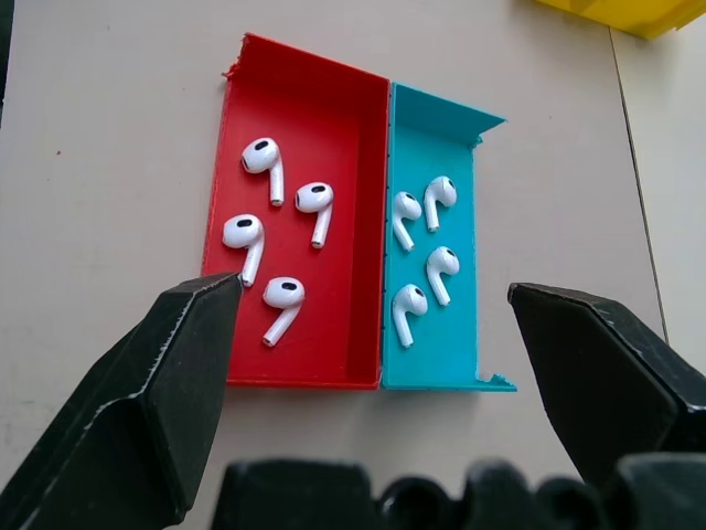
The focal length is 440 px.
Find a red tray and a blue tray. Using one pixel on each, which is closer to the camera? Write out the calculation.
Red tray: at (298, 112), depth ≈ 22.5 cm
Blue tray: at (463, 131), depth ≈ 25.6 cm
Depths: 22.5 < 25.6
Closer: red tray
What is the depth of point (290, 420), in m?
0.192
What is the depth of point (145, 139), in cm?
19.4
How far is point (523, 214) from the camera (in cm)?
27.4
